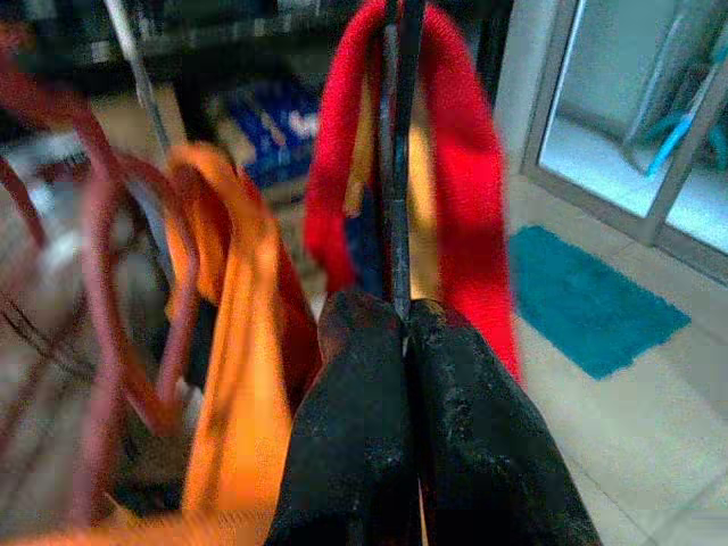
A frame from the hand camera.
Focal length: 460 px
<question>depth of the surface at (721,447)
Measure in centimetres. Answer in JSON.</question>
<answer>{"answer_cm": 84.7}</answer>
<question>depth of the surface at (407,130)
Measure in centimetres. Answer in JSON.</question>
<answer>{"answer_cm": 10.3}</answer>
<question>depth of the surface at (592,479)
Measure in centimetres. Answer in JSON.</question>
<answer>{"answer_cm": 83.0}</answer>
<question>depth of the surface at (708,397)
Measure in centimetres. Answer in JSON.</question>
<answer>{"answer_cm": 91.2}</answer>
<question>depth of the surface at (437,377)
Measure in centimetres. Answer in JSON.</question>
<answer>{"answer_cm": 6.7}</answer>
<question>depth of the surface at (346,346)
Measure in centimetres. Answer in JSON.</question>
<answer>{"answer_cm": 7.3}</answer>
